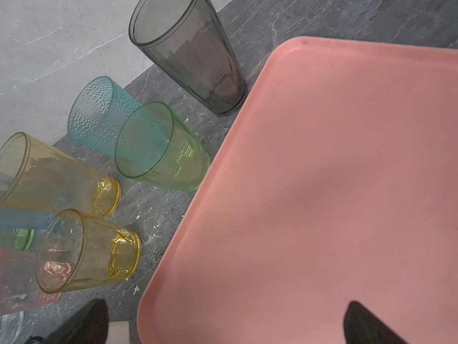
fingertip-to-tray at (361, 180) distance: 18.9 cm
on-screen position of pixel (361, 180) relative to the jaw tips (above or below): above
